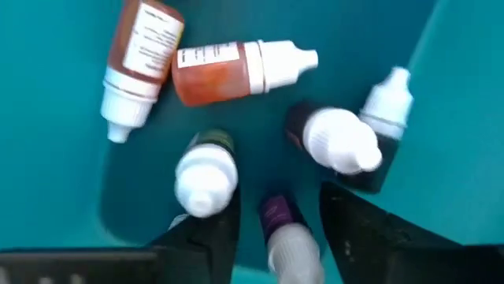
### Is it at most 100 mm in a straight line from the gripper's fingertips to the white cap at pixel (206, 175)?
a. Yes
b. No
a

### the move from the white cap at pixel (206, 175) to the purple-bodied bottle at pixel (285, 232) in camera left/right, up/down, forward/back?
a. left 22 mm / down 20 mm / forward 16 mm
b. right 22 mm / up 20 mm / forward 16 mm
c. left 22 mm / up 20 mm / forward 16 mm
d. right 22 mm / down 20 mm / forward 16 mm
d

